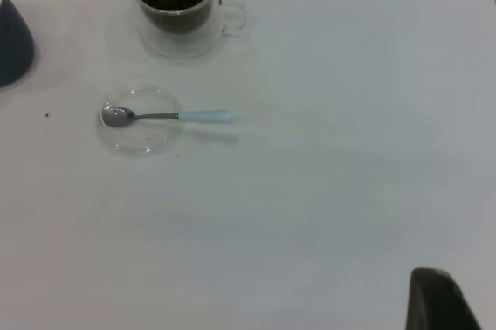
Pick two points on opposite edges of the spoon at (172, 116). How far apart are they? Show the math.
True span ~ 13.5 cm
Opposite edges: (101, 116), (232, 116)
Span in pixels = 232 - 101 = 131 px
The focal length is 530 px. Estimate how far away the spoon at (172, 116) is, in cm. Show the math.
Depth = focal length * true span / span in pixels = 530 * 13.5 / 131 = 54.6 cm
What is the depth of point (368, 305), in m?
0.469
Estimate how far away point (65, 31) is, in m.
0.627
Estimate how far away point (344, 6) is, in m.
0.664
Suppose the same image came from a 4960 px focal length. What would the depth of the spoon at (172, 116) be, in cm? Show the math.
Depth = focal length * true span / span in pixels = 4960 * 13.5 / 131 = 511.1 cm
